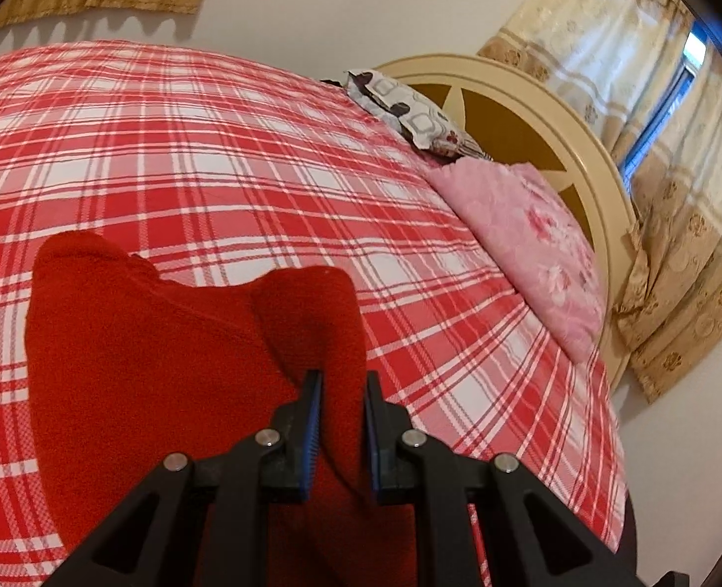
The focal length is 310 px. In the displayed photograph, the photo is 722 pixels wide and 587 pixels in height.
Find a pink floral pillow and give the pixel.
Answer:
[538,248]

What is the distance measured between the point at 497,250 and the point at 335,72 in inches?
60.96

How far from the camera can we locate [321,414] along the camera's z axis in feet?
0.316

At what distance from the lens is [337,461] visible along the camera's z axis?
8.6cm

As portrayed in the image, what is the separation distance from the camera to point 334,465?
0.086m

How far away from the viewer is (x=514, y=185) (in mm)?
618

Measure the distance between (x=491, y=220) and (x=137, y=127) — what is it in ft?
1.988

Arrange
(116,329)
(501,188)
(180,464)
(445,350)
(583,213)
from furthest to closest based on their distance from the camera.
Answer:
(583,213)
(501,188)
(445,350)
(116,329)
(180,464)

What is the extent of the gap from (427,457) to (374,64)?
1.680 meters

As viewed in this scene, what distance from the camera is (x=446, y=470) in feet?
0.209

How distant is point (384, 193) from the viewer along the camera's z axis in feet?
1.421

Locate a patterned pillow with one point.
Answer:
[409,114]

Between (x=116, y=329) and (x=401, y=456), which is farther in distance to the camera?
(x=116, y=329)

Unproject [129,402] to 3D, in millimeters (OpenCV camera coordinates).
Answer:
(-93, 44, 90)

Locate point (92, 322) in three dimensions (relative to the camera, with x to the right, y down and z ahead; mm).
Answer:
(-120, 12, 96)

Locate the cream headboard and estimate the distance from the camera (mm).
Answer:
(572, 154), 723 mm

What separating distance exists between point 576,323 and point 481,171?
1.275 feet

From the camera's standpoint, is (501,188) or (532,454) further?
(501,188)

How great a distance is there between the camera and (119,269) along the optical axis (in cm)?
12.4

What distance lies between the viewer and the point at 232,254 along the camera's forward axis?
0.200 meters
